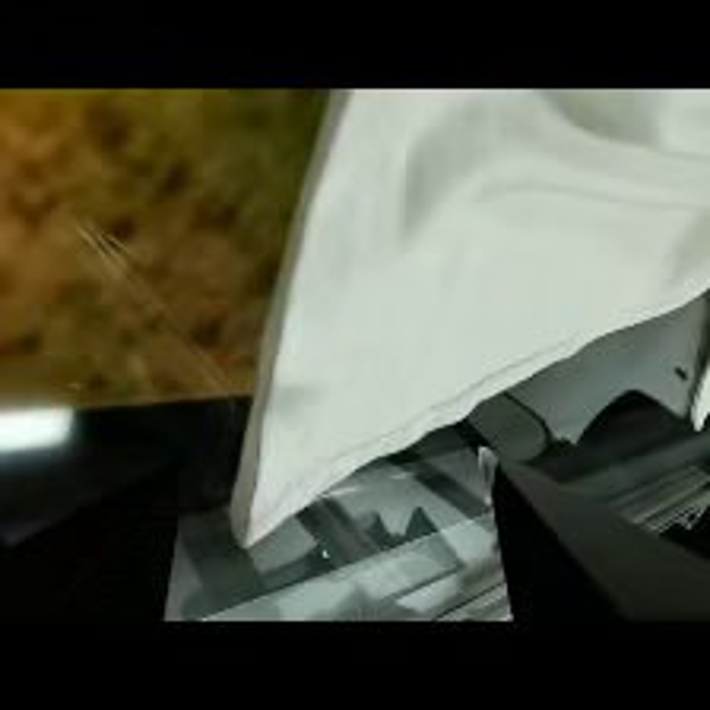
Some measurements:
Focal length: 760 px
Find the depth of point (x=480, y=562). Point (x=480, y=562) lies at roughly 0.424 metres from the camera.
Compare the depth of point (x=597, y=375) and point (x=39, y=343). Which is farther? Of point (x=597, y=375) and point (x=39, y=343), the more remote from the camera is point (x=597, y=375).
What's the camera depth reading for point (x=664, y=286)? From the viewpoint of this photo, point (x=664, y=286) is 0.373 metres away.
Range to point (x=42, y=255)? The depth of point (x=42, y=255) is 0.156 metres.
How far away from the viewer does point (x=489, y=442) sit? The depth of point (x=489, y=442) is 0.361 metres.
